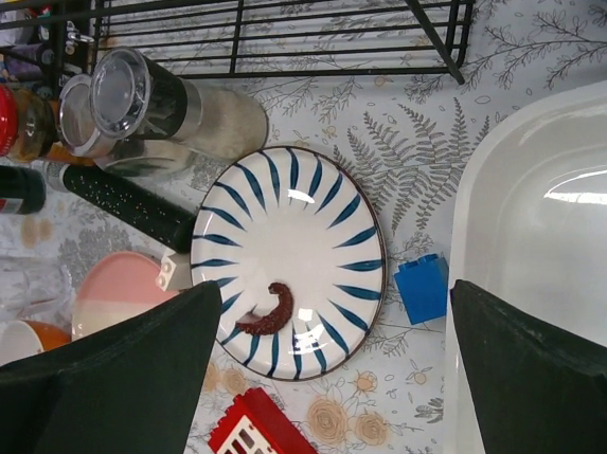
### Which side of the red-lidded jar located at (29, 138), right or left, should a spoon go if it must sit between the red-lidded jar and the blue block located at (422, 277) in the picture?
right

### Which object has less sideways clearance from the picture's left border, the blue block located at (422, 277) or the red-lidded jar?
the red-lidded jar

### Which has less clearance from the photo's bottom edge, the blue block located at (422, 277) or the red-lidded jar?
the blue block

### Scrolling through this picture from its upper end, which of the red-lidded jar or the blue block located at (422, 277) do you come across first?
the red-lidded jar

